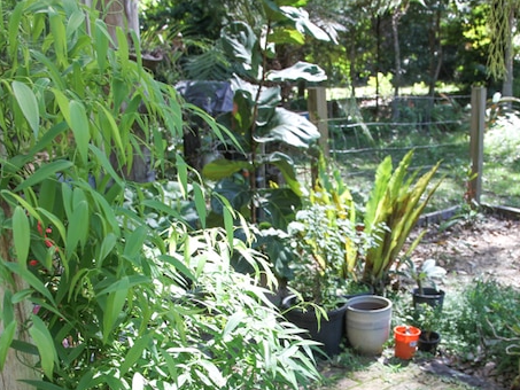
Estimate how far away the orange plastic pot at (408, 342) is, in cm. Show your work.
Edges: (407, 325), (407, 361)
Actual span ≈ 19.6 cm
Span in the image = 361 - 325 = 36 px
Focal length ≈ 680 px
Distance from the camera = focal length * actual span / span in the image = 680 * 19.6 / 36 = 370.2 cm
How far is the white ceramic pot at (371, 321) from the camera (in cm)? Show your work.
Edges: (368, 295), (368, 356)
Actual span ≈ 33.3 cm
Span in the image = 356 - 295 = 61 px
Distance from the camera = focal length * actual span / span in the image = 680 * 33.3 / 61 = 371.2 cm
